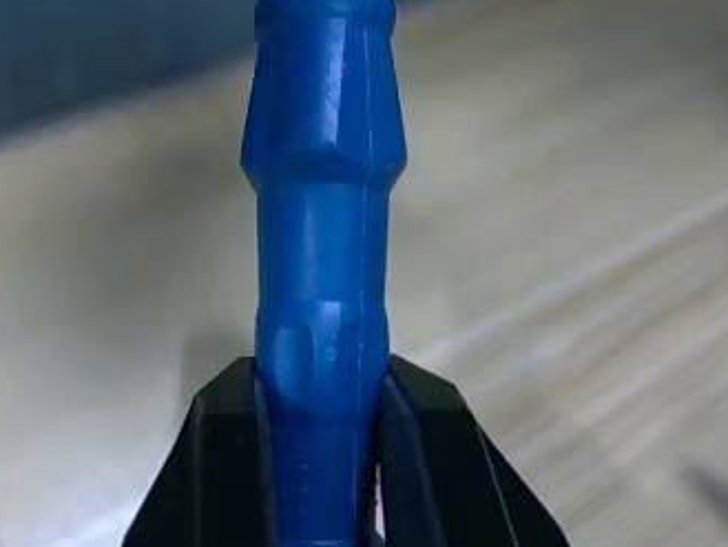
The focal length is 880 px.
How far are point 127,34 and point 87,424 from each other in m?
0.10

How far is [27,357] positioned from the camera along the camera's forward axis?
0.651ft

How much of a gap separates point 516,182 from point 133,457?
0.14 metres

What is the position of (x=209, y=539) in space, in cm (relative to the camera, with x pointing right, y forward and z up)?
(-1.6, 8.7, -2.8)

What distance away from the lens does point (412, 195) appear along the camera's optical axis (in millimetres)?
249

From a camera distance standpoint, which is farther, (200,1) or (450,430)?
(200,1)

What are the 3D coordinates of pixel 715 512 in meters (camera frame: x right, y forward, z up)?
(0.086, 0.215, -0.059)

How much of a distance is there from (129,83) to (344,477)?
0.15 metres

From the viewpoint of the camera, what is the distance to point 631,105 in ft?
0.94

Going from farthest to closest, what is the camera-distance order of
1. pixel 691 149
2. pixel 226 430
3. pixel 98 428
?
1. pixel 691 149
2. pixel 98 428
3. pixel 226 430

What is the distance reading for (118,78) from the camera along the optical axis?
227mm

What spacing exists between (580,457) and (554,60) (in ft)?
0.44

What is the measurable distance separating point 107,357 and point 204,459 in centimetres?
11.2

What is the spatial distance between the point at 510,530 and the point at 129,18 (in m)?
0.17

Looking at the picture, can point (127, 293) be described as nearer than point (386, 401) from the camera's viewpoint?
No

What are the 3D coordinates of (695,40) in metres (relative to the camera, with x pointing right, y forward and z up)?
(0.111, 0.311, 0.078)

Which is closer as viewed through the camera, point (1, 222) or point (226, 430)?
point (226, 430)

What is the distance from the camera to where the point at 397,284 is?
231mm

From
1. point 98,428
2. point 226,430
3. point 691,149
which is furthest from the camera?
point 691,149

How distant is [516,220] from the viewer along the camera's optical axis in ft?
0.83

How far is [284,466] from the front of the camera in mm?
120

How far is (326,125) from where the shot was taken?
11.8cm

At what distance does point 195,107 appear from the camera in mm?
244
